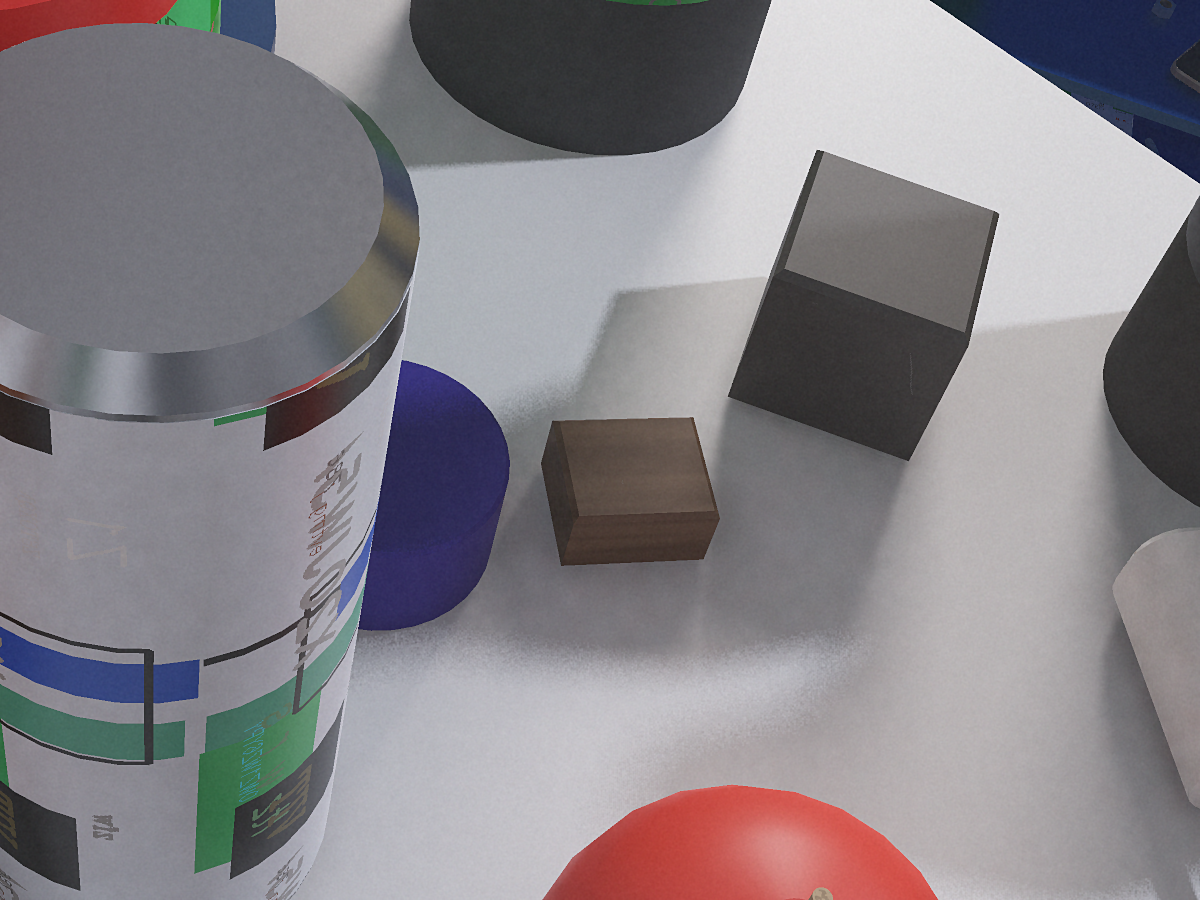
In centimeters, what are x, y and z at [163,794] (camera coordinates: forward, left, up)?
(22.7, 5.3, -4.2)

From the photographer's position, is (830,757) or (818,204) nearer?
(830,757)

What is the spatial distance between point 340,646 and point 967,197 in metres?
0.225

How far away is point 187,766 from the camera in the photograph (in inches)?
8.76

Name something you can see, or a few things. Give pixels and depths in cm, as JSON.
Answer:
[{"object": "cube", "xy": [866, 306], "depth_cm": 33.1}]

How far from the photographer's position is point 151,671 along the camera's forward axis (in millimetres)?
204

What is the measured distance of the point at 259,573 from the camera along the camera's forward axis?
196 mm

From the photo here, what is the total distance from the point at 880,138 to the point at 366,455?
24.3 cm

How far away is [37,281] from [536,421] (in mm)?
180

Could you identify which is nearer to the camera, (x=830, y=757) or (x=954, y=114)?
(x=830, y=757)

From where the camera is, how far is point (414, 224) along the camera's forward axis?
0.190 metres

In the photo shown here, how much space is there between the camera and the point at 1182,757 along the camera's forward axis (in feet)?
1.038

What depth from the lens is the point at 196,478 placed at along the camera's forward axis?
0.178m

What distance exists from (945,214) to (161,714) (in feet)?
0.630

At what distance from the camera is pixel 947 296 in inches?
13.17

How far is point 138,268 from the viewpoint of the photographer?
6.88 inches

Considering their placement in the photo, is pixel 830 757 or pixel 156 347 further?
pixel 830 757

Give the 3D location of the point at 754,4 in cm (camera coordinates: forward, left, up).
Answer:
(38.1, -3.1, 9.0)
